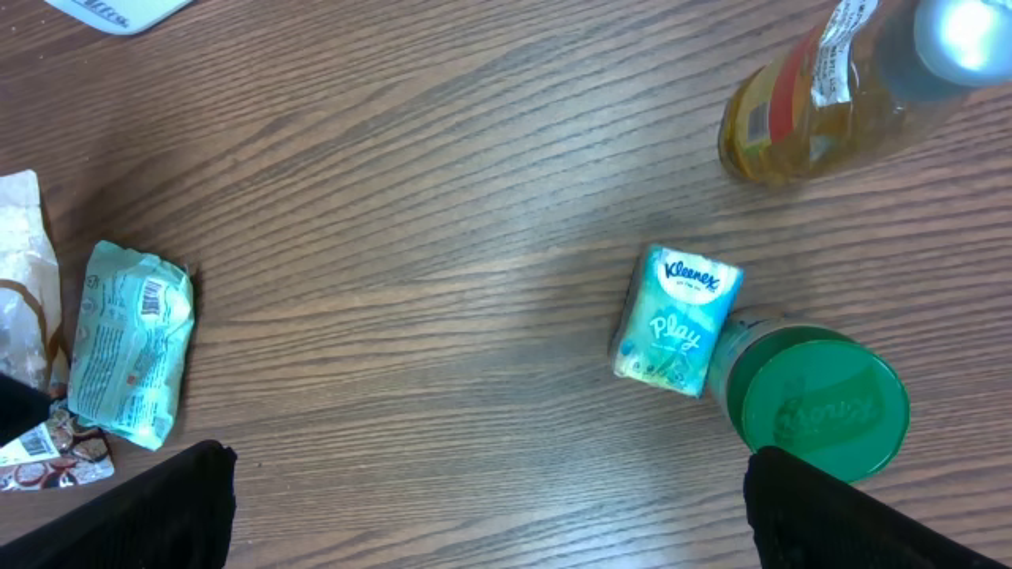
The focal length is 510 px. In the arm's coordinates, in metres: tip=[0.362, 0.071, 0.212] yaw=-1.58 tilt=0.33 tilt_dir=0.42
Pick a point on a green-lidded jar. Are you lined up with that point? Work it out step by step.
Green-lidded jar: pixel (810, 394)
Going straight down, the gripper lands at: (554, 295)
Offset right in the picture ~ 0.112 m
Offset up in the picture ~ -0.027 m
Picture right, in the arm's axes = (cos(yaw), sin(yaw)) = (cos(-1.58), sin(-1.58)) = (-0.009, -1.000)
Picture up, in the arm's axes = (-sin(yaw), cos(yaw)) = (1.000, -0.009)
Move = offset right * picture right + offset up * picture up = 0.112 * (-0.009, -1.000) + (-0.027) * (1.000, -0.009) = (-0.028, -0.112) m
New position = tip + move = (0.362, 0.071) + (-0.028, -0.112) = (0.334, -0.041) m
Length of the move = sqrt((-0.028)**2 + (-0.112)**2) = 0.115 m
Lined up (within 0.02 m)? 0.115 >= 0.02, so no
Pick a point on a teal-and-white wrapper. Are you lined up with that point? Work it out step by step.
Teal-and-white wrapper: pixel (683, 290)
Going straight down, the gripper lands at: (554, 295)
Offset right in the picture ~ 0.069 m
Offset up in the picture ~ 0.010 m
Picture right, in the arm's axes = (cos(yaw), sin(yaw)) = (cos(-1.58), sin(-1.58)) = (-0.009, -1.000)
Picture up, in the arm's axes = (-sin(yaw), cos(yaw)) = (1.000, -0.009)
Move = offset right * picture right + offset up * picture up = 0.069 * (-0.009, -1.000) + 0.010 * (1.000, -0.009) = (0.009, -0.069) m
New position = tip + move = (0.362, 0.071) + (0.009, -0.069) = (0.371, 0.002) m
Length of the move = sqrt(0.009**2 + (-0.069)**2) = 0.070 m
Lined up (within 0.02 m)? 0.070 >= 0.02, so no
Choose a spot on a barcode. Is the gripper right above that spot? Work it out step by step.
Barcode: pixel (761, 113)
Going straight down, the gripper lands at: (554, 295)
Offset right in the picture ~ 0.090 m
Offset up in the picture ~ 0.092 m
Picture right, in the arm's axes = (cos(yaw), sin(yaw)) = (cos(-1.58), sin(-1.58)) = (-0.009, -1.000)
Picture up, in the arm's axes = (-sin(yaw), cos(yaw)) = (1.000, -0.009)
Move = offset right * picture right + offset up * picture up = 0.090 * (-0.009, -1.000) + 0.092 * (1.000, -0.009) = (0.091, -0.091) m
New position = tip + move = (0.362, 0.071) + (0.091, -0.091) = (0.453, -0.020) m
Length of the move = sqrt(0.091**2 + (-0.091)**2) = 0.129 m
Lined up (within 0.02 m)? 0.129 >= 0.02, so no
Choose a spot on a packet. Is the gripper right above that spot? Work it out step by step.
Packet: pixel (135, 321)
Going straight down, the gripper lands at: (554, 295)
Offset right in the picture ~ -0.277 m
Offset up in the picture ~ -0.025 m
Picture right, in the arm's axes = (cos(yaw), sin(yaw)) = (cos(-1.58), sin(-1.58)) = (-0.009, -1.000)
Picture up, in the arm's axes = (-sin(yaw), cos(yaw)) = (1.000, -0.009)
Move = offset right * picture right + offset up * picture up = -0.277 * (-0.009, -1.000) + (-0.025) * (1.000, -0.009) = (-0.023, 0.277) m
New position = tip + move = (0.362, 0.071) + (-0.023, 0.277) = (0.339, 0.348) m
Length of the move = sqrt((-0.023)**2 + 0.277**2) = 0.278 m
Lined up (within 0.02 m)? 0.278 >= 0.02, so no
